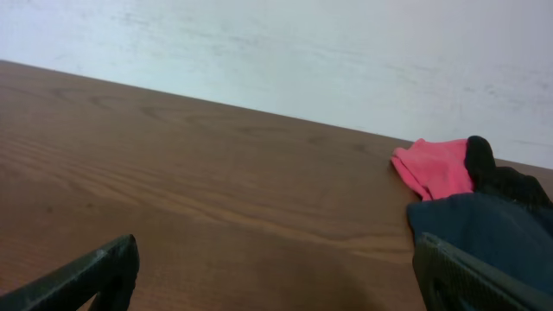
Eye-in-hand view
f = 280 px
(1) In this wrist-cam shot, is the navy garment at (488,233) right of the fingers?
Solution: yes
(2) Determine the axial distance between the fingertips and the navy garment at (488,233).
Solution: 6.8 inches
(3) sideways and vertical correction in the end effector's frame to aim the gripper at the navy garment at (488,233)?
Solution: right: 9.3 inches / down: 5.4 inches
